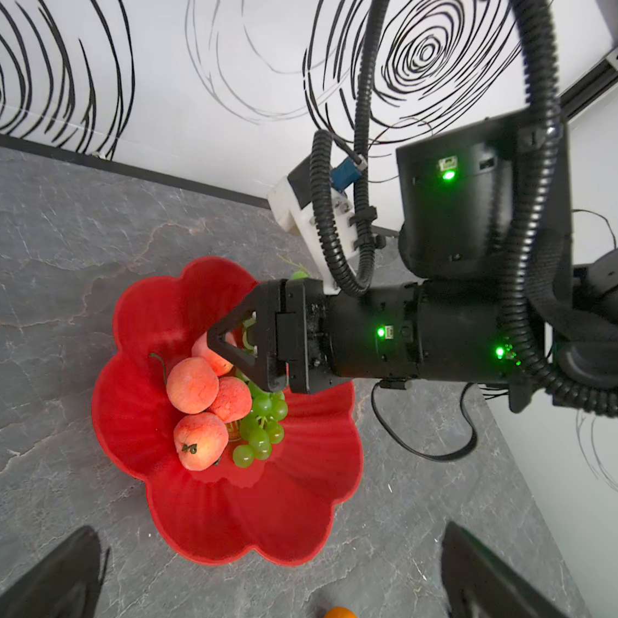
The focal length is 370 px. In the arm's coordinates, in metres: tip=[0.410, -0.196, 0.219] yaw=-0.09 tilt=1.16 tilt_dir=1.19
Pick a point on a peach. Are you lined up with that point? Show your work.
Peach: at (201, 435)
Spot straight below the gripper: (93, 577)
Offset right in the picture ≈ 0.048 m
Offset up in the picture ≈ 0.088 m
Picture right, in the arm's axes = (cos(yaw), sin(yaw)) = (cos(-0.09), sin(-0.09)) = (0.996, -0.090)
Picture up, in the arm's axes = (-sin(yaw), cos(yaw)) = (0.090, 0.996)
Move = offset right × picture right + offset up × picture up = 0.048 × (0.996, -0.090) + 0.088 × (0.090, 0.996) = (0.056, 0.083) m
Goal = tip + move = (0.410, -0.196) + (0.056, 0.083) = (0.466, -0.113) m
Length of the move = √(0.056² + 0.083²) = 0.100 m
Lined up (within 0.02 m)? 0.100 ≥ 0.02, so no
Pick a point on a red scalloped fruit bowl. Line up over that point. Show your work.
Red scalloped fruit bowl: at (227, 510)
Spot straight below the gripper: (93, 577)
Offset right in the picture ≈ 0.085 m
Offset up in the picture ≈ 0.044 m
Picture right, in the arm's axes = (cos(yaw), sin(yaw)) = (cos(-0.09), sin(-0.09)) = (0.996, -0.090)
Picture up, in the arm's axes = (-sin(yaw), cos(yaw)) = (0.090, 0.996)
Move = offset right × picture right + offset up × picture up = 0.085 × (0.996, -0.090) + 0.044 × (0.090, 0.996) = (0.089, 0.036) m
Goal = tip + move = (0.410, -0.196) + (0.089, 0.036) = (0.499, -0.160) m
Length of the move = √(0.089² + 0.036²) = 0.096 m
Lined up before the move (within 0.02 m)? 0.096 ≥ 0.02, so no
